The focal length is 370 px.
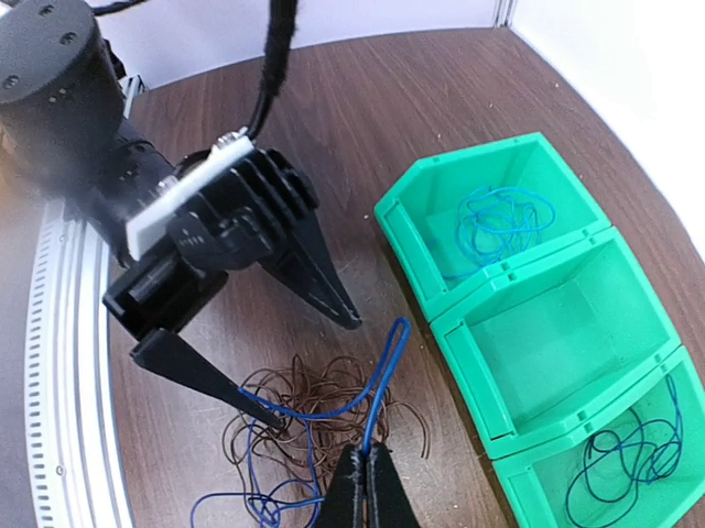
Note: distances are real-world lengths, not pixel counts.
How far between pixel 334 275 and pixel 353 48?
19.14 inches

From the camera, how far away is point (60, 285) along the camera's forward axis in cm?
33.9

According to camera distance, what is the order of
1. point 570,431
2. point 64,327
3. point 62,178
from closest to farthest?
point 62,178, point 570,431, point 64,327

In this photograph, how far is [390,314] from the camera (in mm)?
326

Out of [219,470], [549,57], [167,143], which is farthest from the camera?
[549,57]

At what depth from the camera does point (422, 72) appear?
50.2cm

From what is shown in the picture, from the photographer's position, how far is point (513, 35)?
582 millimetres

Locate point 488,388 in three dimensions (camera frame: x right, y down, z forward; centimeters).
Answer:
(9.5, 9.3, 25.0)

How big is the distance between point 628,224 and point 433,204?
0.26 metres

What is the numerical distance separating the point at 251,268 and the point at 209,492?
0.684ft

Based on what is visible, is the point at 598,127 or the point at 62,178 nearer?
the point at 62,178

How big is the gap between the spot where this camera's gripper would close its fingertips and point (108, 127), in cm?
16.4

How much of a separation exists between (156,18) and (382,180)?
1.550 feet

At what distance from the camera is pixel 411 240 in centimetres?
31.4

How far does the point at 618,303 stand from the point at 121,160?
38.4cm

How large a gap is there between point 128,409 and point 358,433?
21.1cm

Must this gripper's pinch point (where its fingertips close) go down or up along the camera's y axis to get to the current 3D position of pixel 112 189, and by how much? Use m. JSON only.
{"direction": "up", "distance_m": 0.089}

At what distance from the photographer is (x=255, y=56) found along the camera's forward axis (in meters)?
0.58

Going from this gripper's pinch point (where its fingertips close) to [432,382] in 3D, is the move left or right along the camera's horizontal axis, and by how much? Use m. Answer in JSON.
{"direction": "right", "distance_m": 0.060}

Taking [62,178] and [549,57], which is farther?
[549,57]

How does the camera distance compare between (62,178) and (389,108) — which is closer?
(62,178)

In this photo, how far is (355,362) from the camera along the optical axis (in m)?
0.31

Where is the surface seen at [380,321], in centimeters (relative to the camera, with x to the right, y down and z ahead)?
(2.0, 5.3, 32.3)

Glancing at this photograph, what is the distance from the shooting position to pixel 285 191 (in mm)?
101

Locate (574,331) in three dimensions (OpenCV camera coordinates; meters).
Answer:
(0.205, 0.066, 0.309)

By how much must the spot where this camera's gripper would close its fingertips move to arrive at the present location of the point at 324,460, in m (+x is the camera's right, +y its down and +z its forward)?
(-0.028, 0.103, 0.174)

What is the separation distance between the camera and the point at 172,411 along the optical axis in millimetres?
282
